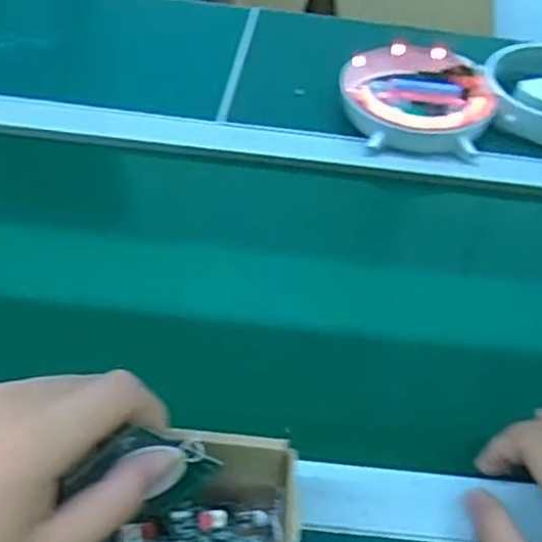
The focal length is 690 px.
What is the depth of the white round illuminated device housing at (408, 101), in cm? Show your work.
Edges: (342, 101), (496, 101)
Physical size ≈ 15.6 cm
Apparent size = 496 − 342 = 154 px
Depth = focal length × physical size / apparent size = 690 × 15.6 / 154 = 69.9 cm
